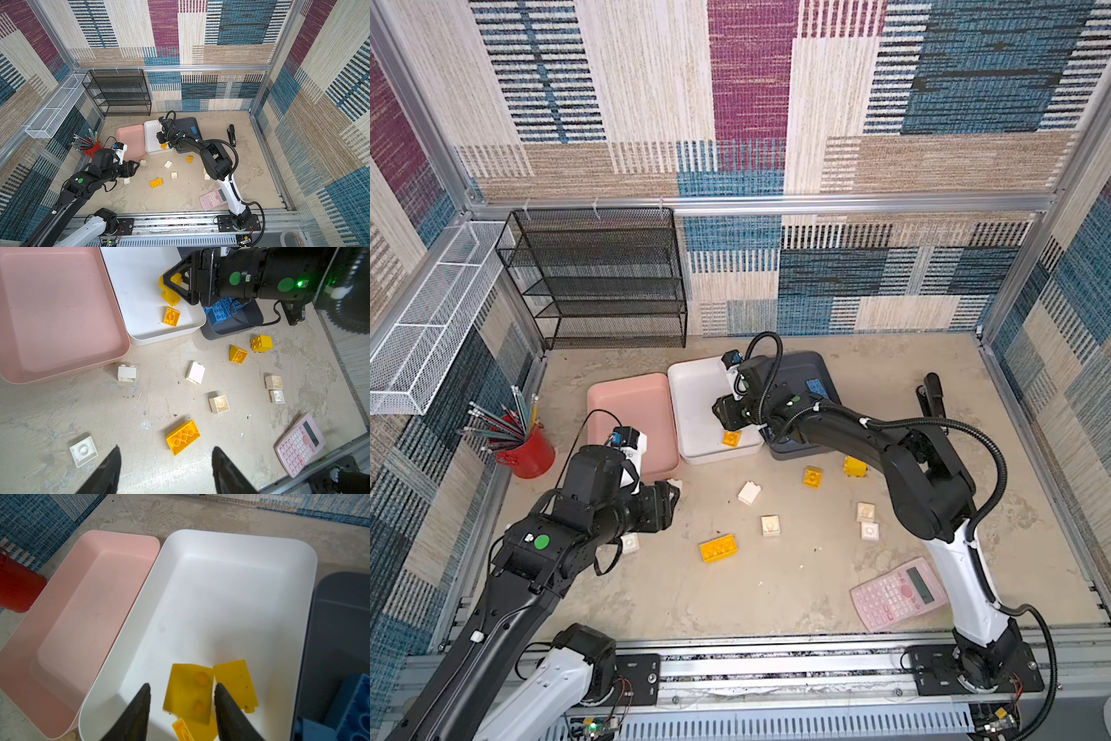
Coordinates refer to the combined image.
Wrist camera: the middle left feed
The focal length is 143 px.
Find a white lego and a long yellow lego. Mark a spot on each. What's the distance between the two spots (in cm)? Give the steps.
White lego: pixel (83, 451), depth ~ 22.6 cm
Long yellow lego: pixel (183, 438), depth ~ 27.2 cm
Offset across the image ~ 16.2 cm
Depth offset = 27.2 - 22.6 = 4.6 cm
Distance = sqrt(offset across the image**2 + depth offset**2) = sqrt(16.2**2 + 4.6**2) = 16.8 cm
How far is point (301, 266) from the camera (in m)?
0.158
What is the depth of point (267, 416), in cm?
36.6
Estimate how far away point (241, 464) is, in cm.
31.2
